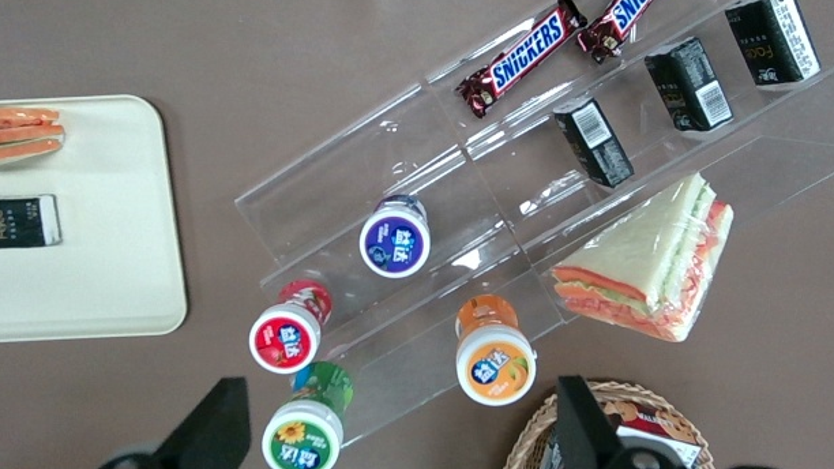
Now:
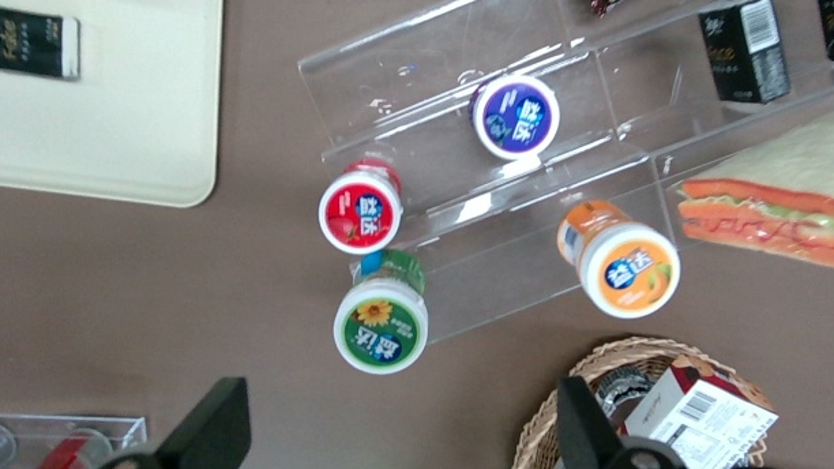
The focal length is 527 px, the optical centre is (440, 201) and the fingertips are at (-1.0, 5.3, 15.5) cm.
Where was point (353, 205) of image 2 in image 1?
[276, 335]
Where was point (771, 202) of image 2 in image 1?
[607, 288]
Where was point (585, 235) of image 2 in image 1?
[461, 336]
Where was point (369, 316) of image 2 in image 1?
[288, 436]
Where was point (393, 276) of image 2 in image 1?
[309, 395]
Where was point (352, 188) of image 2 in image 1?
[272, 322]
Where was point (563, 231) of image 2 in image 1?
[457, 325]
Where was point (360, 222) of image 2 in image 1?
[284, 348]
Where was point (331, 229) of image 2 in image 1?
[262, 357]
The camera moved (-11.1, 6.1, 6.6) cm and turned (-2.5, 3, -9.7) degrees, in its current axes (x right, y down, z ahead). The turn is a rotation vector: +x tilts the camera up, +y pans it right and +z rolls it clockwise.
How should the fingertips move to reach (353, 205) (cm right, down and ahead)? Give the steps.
Match in image 1: (276, 335)
Lens distortion: small
Corrected for the turn = (276, 335) rotated by (2.5, -3, 9.7) degrees = (228, 281)
Disparity in x = 228 − 353 = -125 px
Pixels from centre = 228 − 440 = -212 px
Depth = (focal length × move right − pixels from centre × move ahead) / disparity = (527 × (-11.1) − (-212) × 6.6) / (-125) = (-5849.7 − (-1399.2)) / (-125) = -4450.5 / (-125) = 35.6 cm
Right of the camera = (x − centre x) × depth / focal length = (353 − 440) × 35.6 / 527 = -5.9 cm
Down from the camera = (y − centre y) × depth / focal length = (205 − 201) × 35.6 / 527 = 0.3 cm
Offset = (right, down, depth) − fingertips = (-5.9, 0.3, 35.6) − (-1.0, 5.3, 15.5) = (-4.9, -5.0, 20.1) cm
If I closed now, would that point be between the fingertips? no
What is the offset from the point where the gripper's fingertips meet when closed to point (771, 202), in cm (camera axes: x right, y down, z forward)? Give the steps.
Match in image 1: (607, 288)
Lens distortion: small
Corrected for the turn = (607, 288) rotated by (2.5, -3, 9.7) degrees = (561, 288)
Disparity in x = 561 − 771 = -210 px
Pixels from centre = 561 − 440 = 121 px
Depth = (focal length × move right − pixels from centre × move ahead) / disparity = (527 × (-11.1) − 121 × 6.6) / (-210) = (-5849.7 − 798.6) / (-210) = -6648.3 / (-210) = 31.7 cm
Right of the camera ≈ 20.2 cm
Down from the camera ≈ 0.1 cm
Offset = (right, down, depth) − fingertips = (20.2, 0.1, 31.7) − (-1.0, 5.3, 15.5) = (21.2, -5.2, 16.2) cm
If I closed now, would that point be between the fingertips? no
